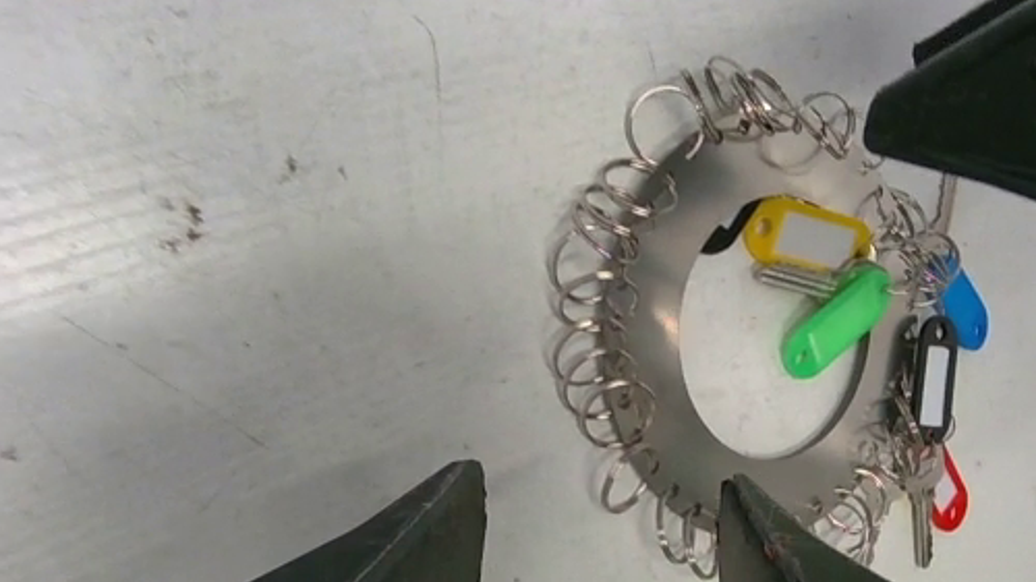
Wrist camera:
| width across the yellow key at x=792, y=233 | 2.1 centimetres |
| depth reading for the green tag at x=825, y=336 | 27.4 centimetres |
